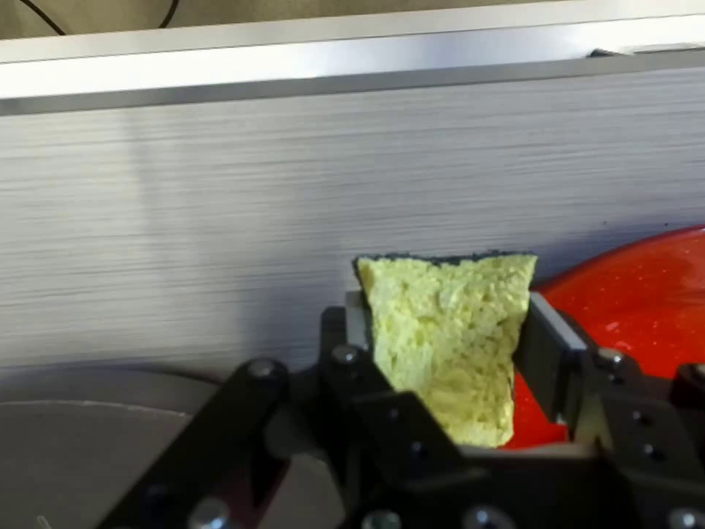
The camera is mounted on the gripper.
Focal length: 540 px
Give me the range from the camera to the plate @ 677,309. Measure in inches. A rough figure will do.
approx. 10 in
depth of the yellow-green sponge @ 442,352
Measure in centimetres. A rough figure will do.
approx. 16 cm
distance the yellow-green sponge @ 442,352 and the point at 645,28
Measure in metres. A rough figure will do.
approx. 0.55 m
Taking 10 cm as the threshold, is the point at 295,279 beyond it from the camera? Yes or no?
yes
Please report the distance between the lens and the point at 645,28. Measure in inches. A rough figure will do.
approx. 22 in
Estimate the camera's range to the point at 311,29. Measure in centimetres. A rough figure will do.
approx. 91 cm
